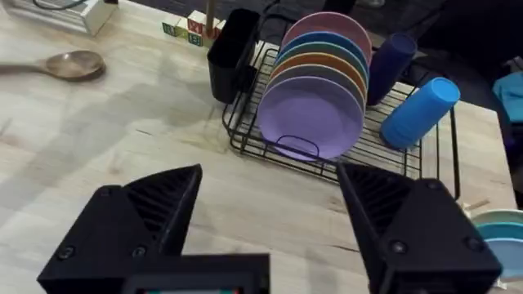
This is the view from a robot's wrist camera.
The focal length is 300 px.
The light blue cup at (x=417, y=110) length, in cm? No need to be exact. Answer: Around 16cm
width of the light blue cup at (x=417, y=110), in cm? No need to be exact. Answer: Around 7cm
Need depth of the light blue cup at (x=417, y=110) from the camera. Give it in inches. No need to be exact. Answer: Around 20in
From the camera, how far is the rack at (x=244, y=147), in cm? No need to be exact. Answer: Around 55cm
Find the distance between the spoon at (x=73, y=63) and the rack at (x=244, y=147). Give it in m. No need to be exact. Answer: Around 0.37m
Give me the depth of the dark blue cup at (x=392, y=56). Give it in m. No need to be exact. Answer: Around 0.53m
